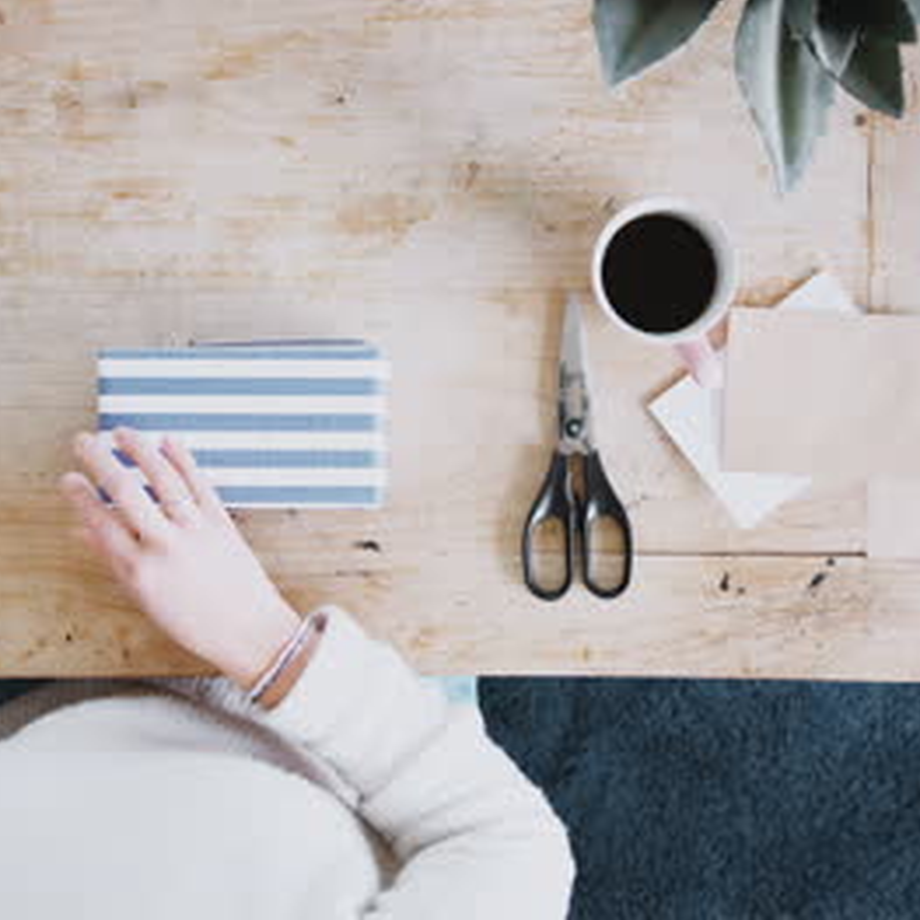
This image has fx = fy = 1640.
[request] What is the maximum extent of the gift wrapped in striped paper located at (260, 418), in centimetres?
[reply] 18.8
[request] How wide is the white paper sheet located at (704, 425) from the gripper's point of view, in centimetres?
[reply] 11.1
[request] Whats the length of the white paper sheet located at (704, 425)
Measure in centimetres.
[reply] 16.1
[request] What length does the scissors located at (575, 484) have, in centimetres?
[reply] 19.6
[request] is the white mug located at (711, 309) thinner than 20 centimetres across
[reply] Yes
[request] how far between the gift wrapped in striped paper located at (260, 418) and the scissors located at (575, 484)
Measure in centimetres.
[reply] 21.4
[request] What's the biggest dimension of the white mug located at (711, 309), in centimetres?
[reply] 13.0
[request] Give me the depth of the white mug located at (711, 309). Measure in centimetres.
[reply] 102.7
